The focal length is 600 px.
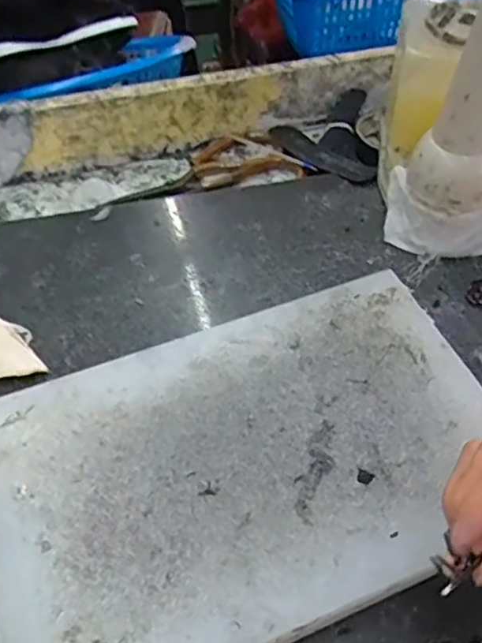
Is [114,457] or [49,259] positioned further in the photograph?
[49,259]

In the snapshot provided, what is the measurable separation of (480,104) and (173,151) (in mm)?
341

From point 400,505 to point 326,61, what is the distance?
46.9 centimetres

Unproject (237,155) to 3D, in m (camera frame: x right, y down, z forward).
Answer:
(-0.002, -0.170, 0.631)

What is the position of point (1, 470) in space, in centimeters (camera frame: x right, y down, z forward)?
(-13.6, 8.5, 35.3)

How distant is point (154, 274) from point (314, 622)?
29.0 centimetres

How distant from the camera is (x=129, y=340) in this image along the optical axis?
44.1 centimetres

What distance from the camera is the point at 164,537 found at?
0.319 metres

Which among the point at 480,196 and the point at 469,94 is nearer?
the point at 469,94

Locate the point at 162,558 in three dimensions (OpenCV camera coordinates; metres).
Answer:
(-0.040, 0.122, 0.312)

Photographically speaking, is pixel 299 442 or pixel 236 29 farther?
pixel 236 29

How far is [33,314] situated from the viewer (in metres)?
0.466

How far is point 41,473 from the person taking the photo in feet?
1.149

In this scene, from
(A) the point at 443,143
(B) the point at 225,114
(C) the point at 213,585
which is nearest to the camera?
(C) the point at 213,585

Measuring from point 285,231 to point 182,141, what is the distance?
0.196m

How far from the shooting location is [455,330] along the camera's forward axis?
435mm

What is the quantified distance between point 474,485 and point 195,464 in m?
0.166

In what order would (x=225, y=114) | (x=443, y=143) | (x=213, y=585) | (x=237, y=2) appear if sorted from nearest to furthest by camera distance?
(x=213, y=585)
(x=443, y=143)
(x=225, y=114)
(x=237, y=2)

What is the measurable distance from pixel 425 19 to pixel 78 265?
1.113ft

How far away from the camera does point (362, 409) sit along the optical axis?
362 millimetres

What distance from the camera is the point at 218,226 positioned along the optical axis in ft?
1.696

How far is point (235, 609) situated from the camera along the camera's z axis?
0.293 metres

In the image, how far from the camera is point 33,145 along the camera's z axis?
602 mm
